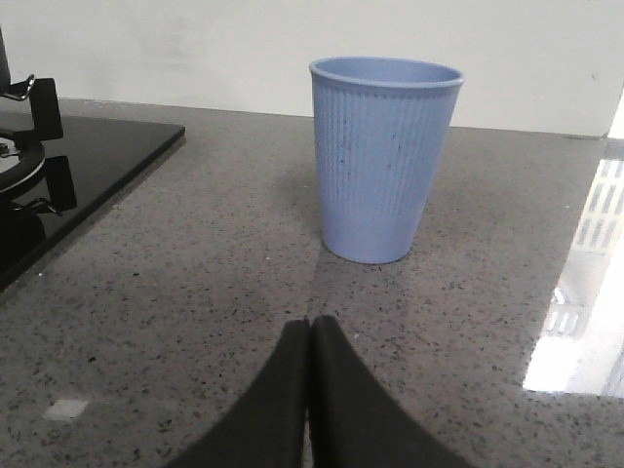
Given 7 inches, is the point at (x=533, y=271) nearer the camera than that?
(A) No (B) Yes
(A) No
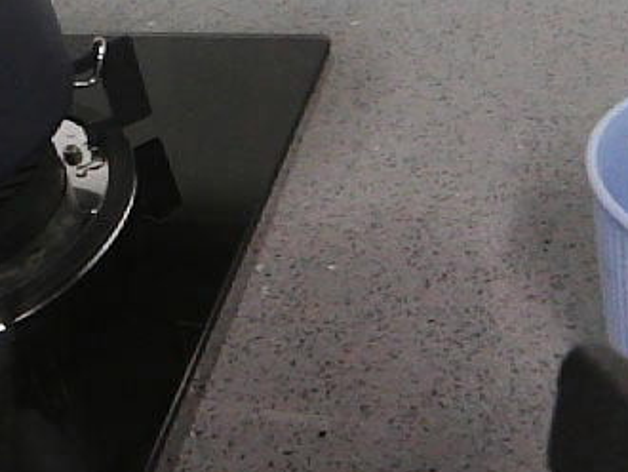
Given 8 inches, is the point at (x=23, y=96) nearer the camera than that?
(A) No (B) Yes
(A) No
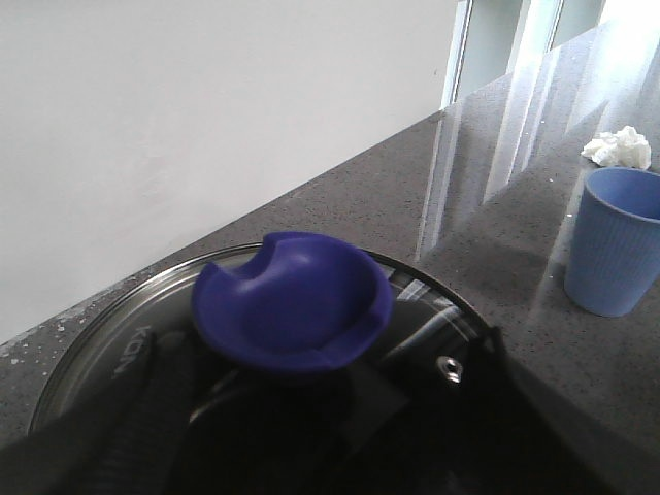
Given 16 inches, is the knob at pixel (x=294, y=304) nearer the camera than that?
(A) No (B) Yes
(B) Yes
